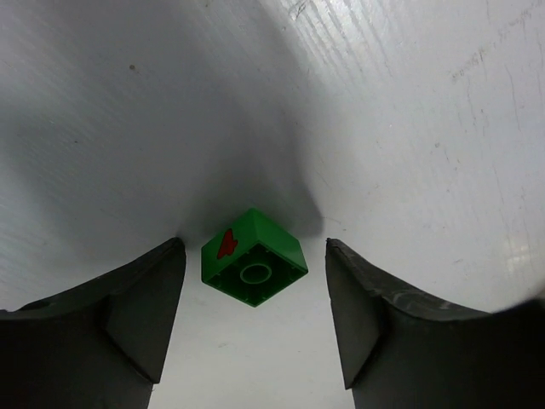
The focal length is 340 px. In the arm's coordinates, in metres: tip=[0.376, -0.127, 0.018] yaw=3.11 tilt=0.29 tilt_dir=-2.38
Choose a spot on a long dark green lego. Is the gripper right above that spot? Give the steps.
Long dark green lego: at (254, 259)
Spot straight below the gripper: (254, 245)
Gap right in the picture ≈ -0.002 m
Gap up in the picture ≈ 0.007 m, after correcting for the viewing angle (in raw pixels, the point is below the landing spot)
Picture right, in the arm's axes = (cos(yaw), sin(yaw)) = (cos(3.11), sin(3.11)) = (-1.000, 0.032)
Picture up, in the arm's axes = (-sin(yaw), cos(yaw)) = (-0.032, -1.000)
Move = gap right · picture right + gap up · picture up = -0.002 · (-1.000, 0.032) + 0.007 · (-0.032, -1.000) = (0.002, -0.007) m
Goal = tip + move = (0.376, -0.127) + (0.002, -0.007) = (0.378, -0.134) m
Length of the move = √(0.002² + (-0.007)²) = 0.007 m
Lined up (within 0.02 m)? 0.007 < 0.02, so yes
